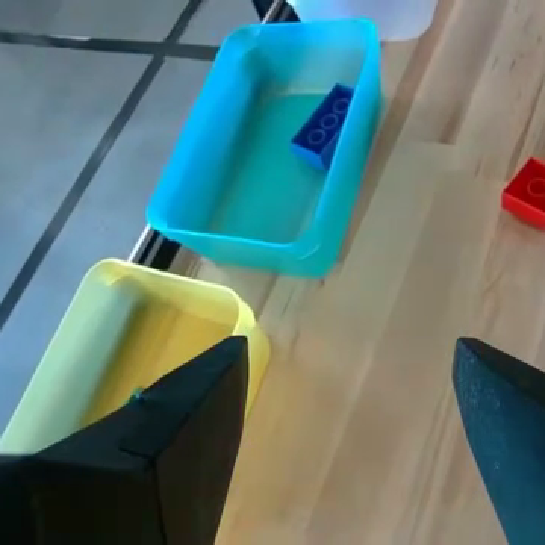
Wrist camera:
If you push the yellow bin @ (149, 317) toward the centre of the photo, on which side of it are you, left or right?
left
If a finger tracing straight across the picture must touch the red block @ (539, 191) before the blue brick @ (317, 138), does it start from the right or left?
right
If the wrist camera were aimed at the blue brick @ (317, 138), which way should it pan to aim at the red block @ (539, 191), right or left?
right
